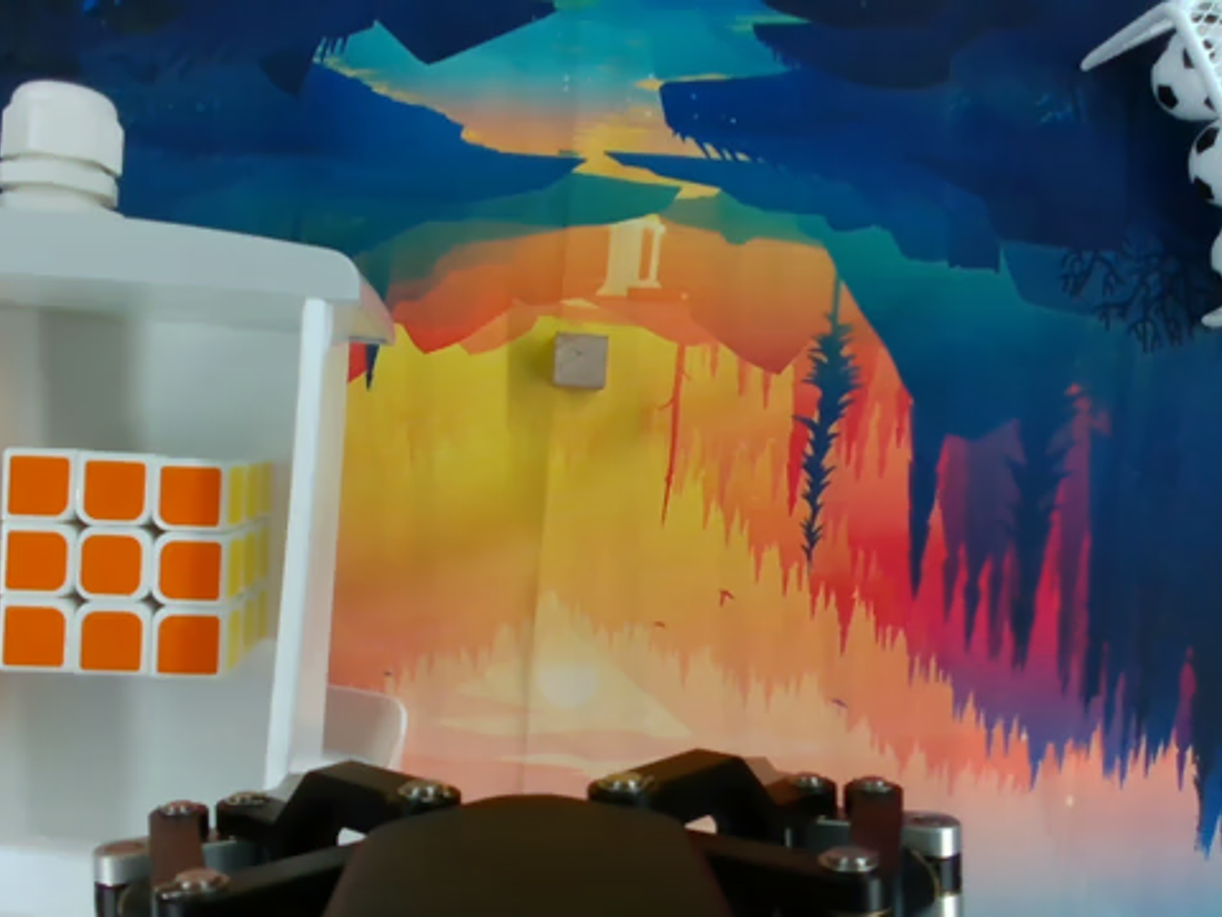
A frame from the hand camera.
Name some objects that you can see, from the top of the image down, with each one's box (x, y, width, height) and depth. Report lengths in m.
- mini soccer ball: [1151, 36, 66, 86], 0.434 m
- small gray cube: [552, 334, 56, 56], 0.440 m

